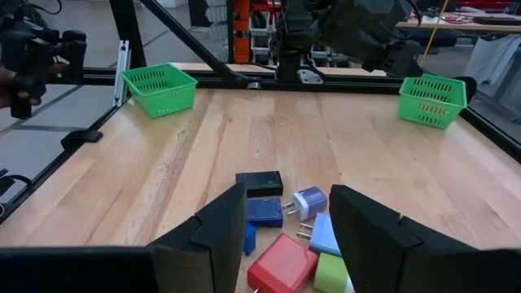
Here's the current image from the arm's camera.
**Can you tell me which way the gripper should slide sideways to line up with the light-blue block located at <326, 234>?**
right

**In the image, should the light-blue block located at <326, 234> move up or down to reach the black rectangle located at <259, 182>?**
up

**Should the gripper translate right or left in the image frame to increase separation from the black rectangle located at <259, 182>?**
right

